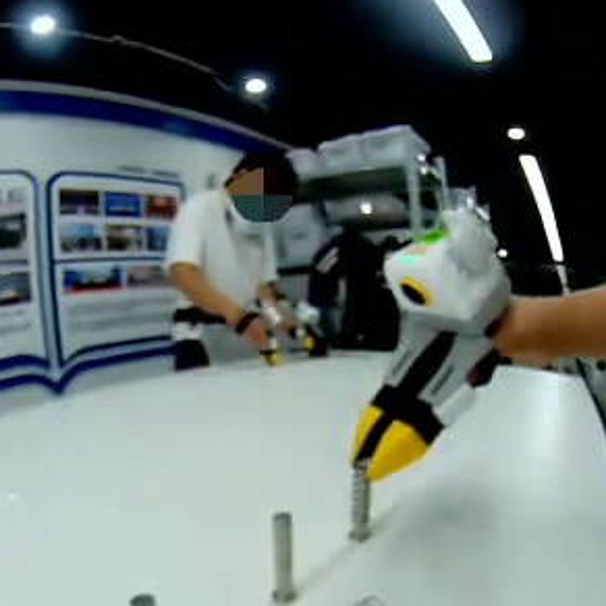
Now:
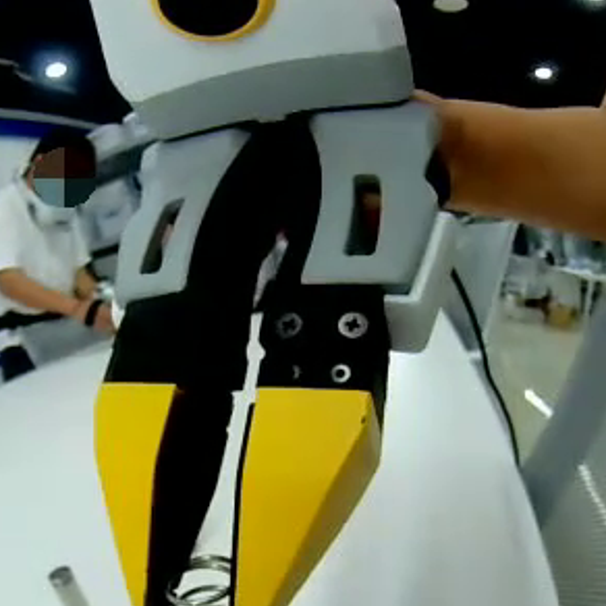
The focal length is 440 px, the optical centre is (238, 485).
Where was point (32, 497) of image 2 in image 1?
[218, 470]
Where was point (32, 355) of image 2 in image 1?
[208, 353]
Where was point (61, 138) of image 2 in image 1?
[262, 156]
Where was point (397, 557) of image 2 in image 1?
[522, 581]
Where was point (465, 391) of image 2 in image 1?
[600, 472]
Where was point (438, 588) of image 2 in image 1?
out of view
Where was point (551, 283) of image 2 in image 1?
out of view
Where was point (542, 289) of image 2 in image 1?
out of view
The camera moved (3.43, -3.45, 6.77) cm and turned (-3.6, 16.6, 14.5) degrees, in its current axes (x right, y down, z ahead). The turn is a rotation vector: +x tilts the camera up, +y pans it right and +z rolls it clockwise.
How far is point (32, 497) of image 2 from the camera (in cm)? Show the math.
In image 1: (218, 470)
Lens distortion: too large to triangulate
Depth ≈ 40.5 cm
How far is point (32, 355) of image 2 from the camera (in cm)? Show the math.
In image 1: (208, 353)
Lens distortion: too large to triangulate
Depth ≈ 133.8 cm
